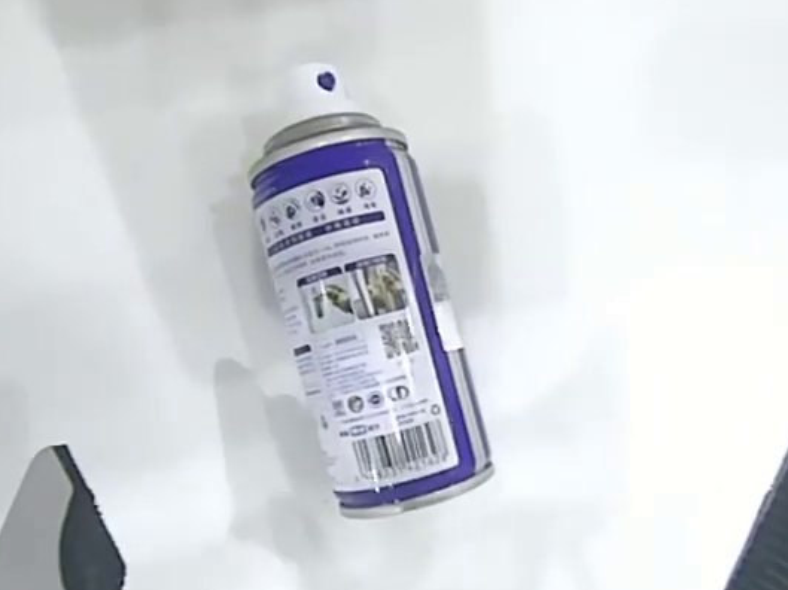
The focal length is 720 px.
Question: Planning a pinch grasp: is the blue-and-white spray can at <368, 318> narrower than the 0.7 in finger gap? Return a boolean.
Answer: false

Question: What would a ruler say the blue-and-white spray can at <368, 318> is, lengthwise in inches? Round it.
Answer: 4

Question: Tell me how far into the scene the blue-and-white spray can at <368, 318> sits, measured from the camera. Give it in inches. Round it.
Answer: 7

